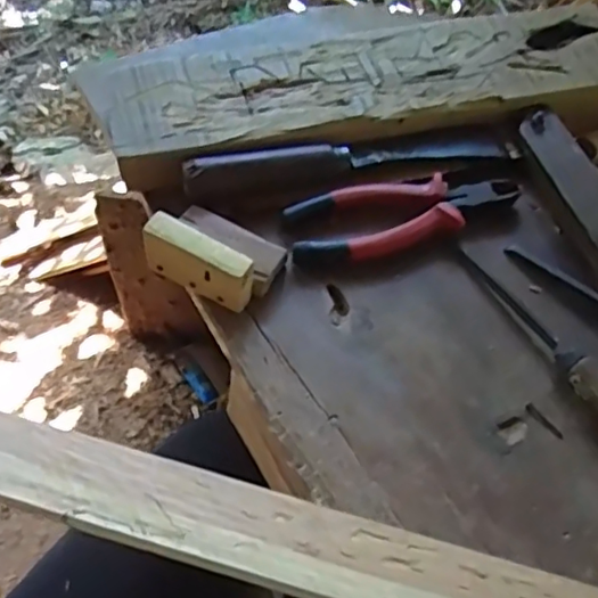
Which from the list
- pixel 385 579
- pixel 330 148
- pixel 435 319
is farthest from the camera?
pixel 330 148

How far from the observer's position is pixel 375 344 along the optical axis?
46.6 centimetres

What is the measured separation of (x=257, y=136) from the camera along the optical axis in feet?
1.674

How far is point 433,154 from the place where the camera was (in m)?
0.547

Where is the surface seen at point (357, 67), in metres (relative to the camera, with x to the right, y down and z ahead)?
(0.049, -0.193, 0.563)

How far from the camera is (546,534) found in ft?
1.314

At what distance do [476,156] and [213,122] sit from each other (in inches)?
8.52

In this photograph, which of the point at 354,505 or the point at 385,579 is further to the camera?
the point at 354,505

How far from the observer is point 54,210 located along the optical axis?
1834mm

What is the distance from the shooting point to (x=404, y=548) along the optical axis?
0.372 meters

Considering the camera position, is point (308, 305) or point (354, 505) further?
point (308, 305)

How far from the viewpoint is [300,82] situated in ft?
1.810

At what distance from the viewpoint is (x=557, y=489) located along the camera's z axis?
418 mm

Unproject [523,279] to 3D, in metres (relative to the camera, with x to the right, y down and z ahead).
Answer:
(0.166, -0.014, 0.501)

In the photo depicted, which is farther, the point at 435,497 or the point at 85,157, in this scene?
the point at 85,157

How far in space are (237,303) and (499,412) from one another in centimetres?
18.9

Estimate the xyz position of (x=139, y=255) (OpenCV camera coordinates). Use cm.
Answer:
(-25.8, -7.0, 108.2)

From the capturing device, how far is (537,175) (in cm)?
55.2

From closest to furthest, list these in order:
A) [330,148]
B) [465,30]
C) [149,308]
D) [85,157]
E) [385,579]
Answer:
[385,579]
[330,148]
[465,30]
[149,308]
[85,157]

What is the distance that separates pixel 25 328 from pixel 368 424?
1.179 m

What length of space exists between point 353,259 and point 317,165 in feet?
0.276

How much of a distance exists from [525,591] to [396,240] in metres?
0.249

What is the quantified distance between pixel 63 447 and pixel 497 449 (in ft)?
0.874
